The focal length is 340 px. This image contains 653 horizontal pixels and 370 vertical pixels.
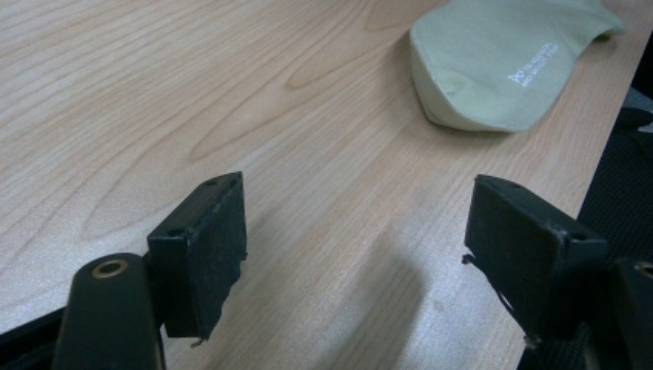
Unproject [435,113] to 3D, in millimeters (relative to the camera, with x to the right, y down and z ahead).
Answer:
(45, -30, 140)

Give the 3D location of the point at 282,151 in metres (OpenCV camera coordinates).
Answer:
(-0.017, -0.013, 0.126)

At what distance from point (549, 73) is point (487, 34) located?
0.125ft

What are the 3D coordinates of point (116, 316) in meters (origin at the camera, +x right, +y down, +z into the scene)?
(-0.032, 0.020, 0.051)

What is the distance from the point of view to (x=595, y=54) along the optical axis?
20.0 cm

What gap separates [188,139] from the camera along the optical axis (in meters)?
0.12

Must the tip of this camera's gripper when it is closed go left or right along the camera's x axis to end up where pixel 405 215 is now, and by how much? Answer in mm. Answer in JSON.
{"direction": "right", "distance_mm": 20}

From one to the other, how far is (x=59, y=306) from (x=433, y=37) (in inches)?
7.16

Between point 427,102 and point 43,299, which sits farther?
point 427,102

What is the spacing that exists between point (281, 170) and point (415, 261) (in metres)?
0.06

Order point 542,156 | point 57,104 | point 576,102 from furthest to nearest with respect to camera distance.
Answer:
point 576,102 → point 542,156 → point 57,104

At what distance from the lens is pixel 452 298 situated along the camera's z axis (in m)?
0.11

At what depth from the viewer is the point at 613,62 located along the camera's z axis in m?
0.20

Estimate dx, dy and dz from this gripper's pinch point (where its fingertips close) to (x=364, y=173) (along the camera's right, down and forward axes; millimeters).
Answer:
(5, -12, 15)

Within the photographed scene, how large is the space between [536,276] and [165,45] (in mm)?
152

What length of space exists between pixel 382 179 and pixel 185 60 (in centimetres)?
9.4

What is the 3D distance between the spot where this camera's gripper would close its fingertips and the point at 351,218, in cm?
0.7

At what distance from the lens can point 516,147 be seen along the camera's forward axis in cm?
15.1

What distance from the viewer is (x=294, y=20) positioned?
161 millimetres

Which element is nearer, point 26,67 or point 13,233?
point 13,233

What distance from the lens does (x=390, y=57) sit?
0.532ft

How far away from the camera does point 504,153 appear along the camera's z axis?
14.8cm

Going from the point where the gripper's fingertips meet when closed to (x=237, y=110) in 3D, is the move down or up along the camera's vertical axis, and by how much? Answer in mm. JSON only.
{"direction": "up", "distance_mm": 37}

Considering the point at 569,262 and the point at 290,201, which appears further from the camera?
the point at 290,201

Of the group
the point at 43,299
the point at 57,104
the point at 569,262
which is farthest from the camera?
the point at 57,104

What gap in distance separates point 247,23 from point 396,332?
0.14 metres

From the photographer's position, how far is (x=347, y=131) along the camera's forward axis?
0.14m
